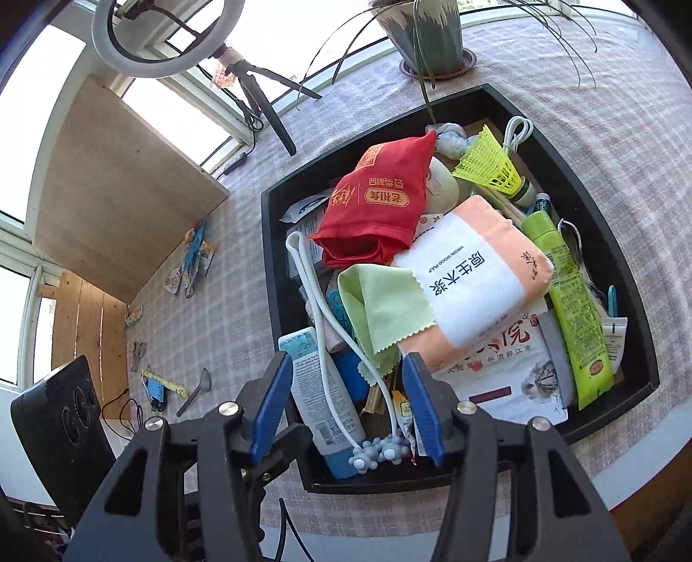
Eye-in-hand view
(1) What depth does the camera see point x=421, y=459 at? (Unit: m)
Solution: Around 0.178 m.
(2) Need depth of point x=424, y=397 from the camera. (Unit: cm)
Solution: Roughly 8.3 cm.
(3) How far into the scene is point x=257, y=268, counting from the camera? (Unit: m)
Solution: I'd estimate 0.357 m.
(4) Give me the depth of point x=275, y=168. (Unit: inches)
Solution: 15.9 in, roughly.
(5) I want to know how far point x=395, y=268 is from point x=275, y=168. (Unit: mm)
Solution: It comes to 341 mm.
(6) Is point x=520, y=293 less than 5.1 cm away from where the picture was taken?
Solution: no
